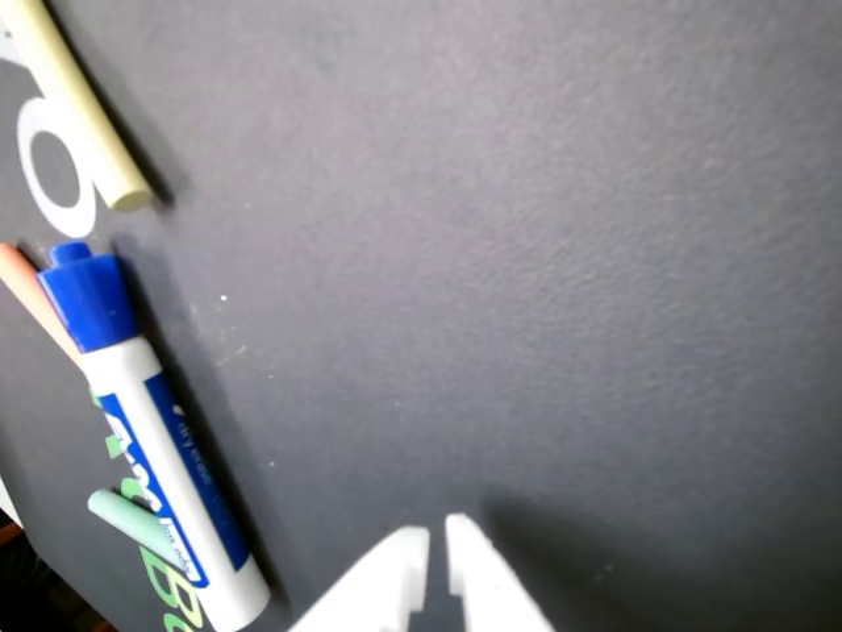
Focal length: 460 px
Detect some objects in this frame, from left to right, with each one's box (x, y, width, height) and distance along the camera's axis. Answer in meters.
yellow chalk stick: [0, 0, 153, 212], 0.101 m
blue dry erase marker: [38, 241, 232, 391], 0.118 m
green chalk stick: [88, 490, 92, 79], 0.172 m

